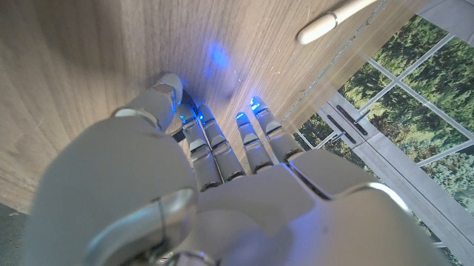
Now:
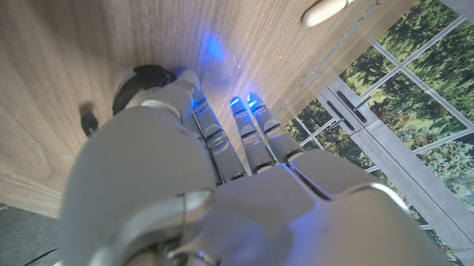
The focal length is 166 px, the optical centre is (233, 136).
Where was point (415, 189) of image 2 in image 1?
[424, 204]
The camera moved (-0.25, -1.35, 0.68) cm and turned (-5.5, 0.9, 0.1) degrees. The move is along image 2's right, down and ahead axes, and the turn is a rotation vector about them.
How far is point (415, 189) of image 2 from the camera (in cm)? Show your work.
In image 1: (424, 204)
Lens distortion: small, but non-square pixels can throw off triangulation
Depth ≈ 47.7 cm
